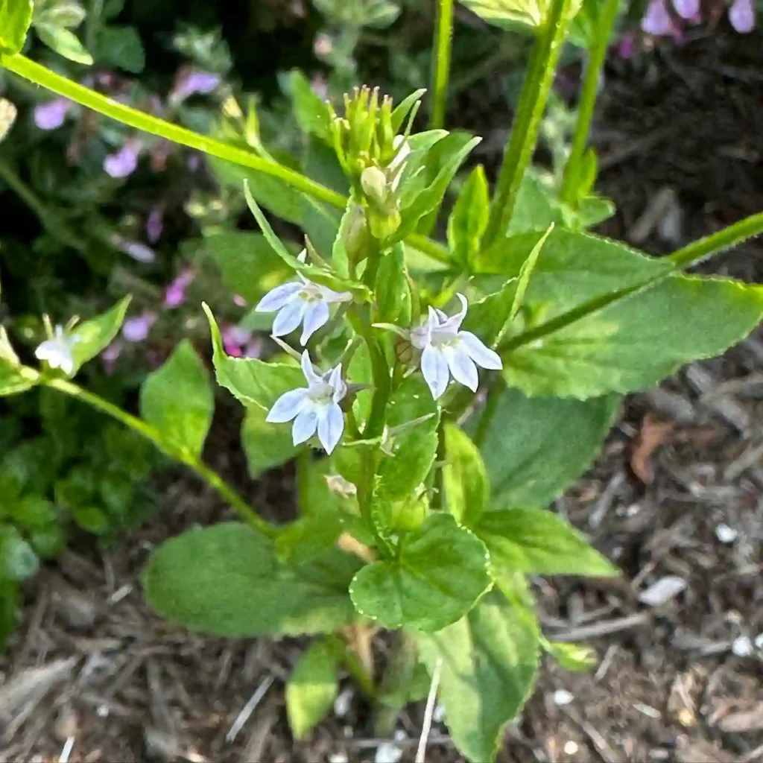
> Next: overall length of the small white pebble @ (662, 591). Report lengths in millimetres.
10 millimeters
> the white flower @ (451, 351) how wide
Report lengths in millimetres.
8 millimeters
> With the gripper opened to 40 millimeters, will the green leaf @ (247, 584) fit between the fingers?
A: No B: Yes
B
